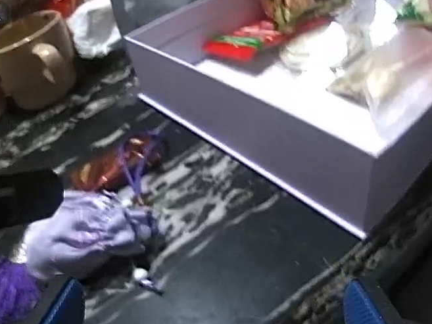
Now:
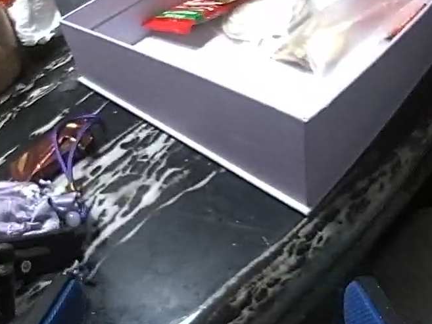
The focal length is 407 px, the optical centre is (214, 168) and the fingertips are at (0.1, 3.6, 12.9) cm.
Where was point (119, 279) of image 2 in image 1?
[186, 289]
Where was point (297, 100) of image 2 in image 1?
[359, 134]
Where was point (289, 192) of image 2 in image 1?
[348, 218]
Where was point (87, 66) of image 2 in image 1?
[149, 84]
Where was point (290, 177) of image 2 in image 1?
[350, 204]
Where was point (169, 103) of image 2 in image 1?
[231, 126]
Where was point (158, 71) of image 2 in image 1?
[223, 95]
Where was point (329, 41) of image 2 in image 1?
[384, 79]
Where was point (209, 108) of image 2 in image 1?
[272, 134]
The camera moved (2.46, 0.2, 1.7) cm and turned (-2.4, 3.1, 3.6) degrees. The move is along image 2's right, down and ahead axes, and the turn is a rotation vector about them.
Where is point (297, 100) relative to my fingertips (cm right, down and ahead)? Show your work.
Same point in image 1: (359, 134)
Lens distortion: too large to triangulate
Depth ≈ 24.5 cm
Right of the camera = (x − centre x) × depth ÷ focal length = (297 − 214) × 24.5 ÷ 407 = 5.0 cm
Down from the camera = (y − centre y) × depth ÷ focal length = (100 − 168) × 24.5 ÷ 407 = -4.1 cm
From the fingertips = (right, down, depth) − fingertips = (5.0, -4.1, 24.5) − (0.1, 3.6, 12.9) = (4.9, -7.7, 11.6) cm
Would the fingertips close on that exact spot? no
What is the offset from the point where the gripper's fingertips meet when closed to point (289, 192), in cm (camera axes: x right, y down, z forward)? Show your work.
Same point in image 1: (348, 218)
Lens distortion: too large to triangulate
Depth ≈ 19.3 cm
Right of the camera = (x − centre x) × depth ÷ focal length = (289 − 214) × 19.3 ÷ 407 = 3.6 cm
Down from the camera = (y − centre y) × depth ÷ focal length = (192 − 168) × 19.3 ÷ 407 = 1.1 cm
From the fingertips = (right, down, depth) − fingertips = (3.6, 1.1, 19.3) − (0.1, 3.6, 12.9) = (3.5, -2.5, 6.4) cm
Would the fingertips close on that exact spot? no
